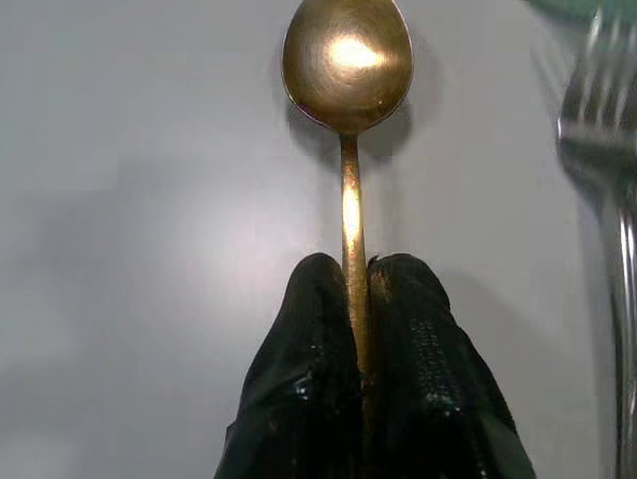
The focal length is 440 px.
**What is the depth value of the silver metal fork at (613, 167)? Answer in inches.**
5in

**Tell me the distance between the camera and the gold-coloured metal spoon at (349, 69). Answer in inches.**
5in

**distance camera pixel (572, 424)
Answer in inches.**
4in

**Give me the depth of pixel (14, 409). Answer in inches.**
4in

**Pixel (256, 190) is how far from the camera? Answer in inches.**
5in

